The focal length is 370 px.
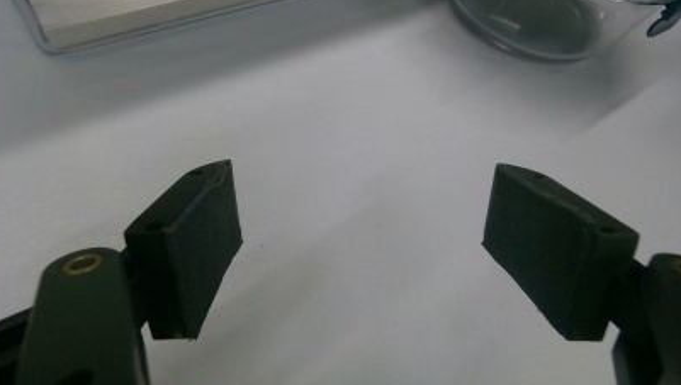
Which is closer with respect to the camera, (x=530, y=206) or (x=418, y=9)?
(x=530, y=206)

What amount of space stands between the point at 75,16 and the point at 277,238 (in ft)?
0.48

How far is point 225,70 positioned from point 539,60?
200 mm

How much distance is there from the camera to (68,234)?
132 mm

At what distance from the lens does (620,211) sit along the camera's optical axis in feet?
0.61

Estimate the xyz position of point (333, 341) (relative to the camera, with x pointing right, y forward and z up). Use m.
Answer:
(-0.002, 0.130, -0.053)

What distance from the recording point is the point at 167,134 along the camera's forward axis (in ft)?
0.53

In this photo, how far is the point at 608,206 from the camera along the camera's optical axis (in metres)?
0.19

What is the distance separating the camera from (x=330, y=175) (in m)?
0.17

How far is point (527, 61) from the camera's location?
24.0 cm

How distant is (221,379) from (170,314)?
0.186 feet

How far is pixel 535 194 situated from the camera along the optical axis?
3.45 inches

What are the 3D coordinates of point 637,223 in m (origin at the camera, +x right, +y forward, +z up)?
(0.150, 0.186, -0.015)

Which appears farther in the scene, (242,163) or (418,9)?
(418,9)

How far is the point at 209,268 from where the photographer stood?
0.280 feet

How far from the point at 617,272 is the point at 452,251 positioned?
8.5 cm

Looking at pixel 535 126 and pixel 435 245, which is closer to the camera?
pixel 435 245

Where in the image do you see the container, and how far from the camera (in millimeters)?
(539, 21), 259 millimeters
